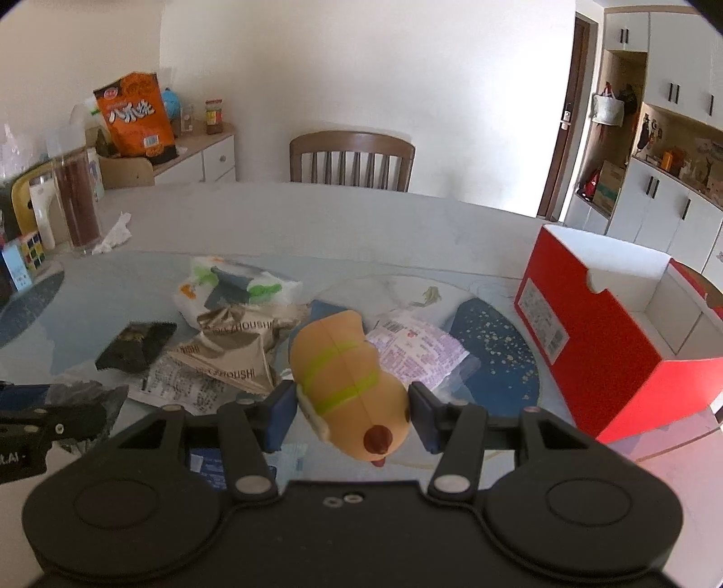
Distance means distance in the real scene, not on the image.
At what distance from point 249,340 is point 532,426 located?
7.66 inches

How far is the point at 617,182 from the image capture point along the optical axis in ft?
6.233

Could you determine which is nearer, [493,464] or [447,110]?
[493,464]

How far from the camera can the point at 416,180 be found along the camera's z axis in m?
1.267

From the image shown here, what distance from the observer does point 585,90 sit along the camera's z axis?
198.4 centimetres

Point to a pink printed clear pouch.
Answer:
(416, 355)

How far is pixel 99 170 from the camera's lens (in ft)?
1.880

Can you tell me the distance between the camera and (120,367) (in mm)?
227

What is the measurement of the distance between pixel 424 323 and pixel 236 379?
0.491 ft

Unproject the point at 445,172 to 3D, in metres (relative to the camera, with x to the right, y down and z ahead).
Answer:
(0.364, -0.547, 1.238)

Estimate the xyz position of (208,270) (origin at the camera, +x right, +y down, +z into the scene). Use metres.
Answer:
(-0.141, -0.037, 0.303)

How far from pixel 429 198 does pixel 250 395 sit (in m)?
0.552

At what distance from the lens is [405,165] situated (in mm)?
1154

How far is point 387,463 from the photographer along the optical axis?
216 millimetres

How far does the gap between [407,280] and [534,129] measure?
1169mm

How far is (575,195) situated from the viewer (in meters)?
2.483

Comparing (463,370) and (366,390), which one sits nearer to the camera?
(366,390)

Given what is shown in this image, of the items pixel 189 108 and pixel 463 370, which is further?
pixel 189 108
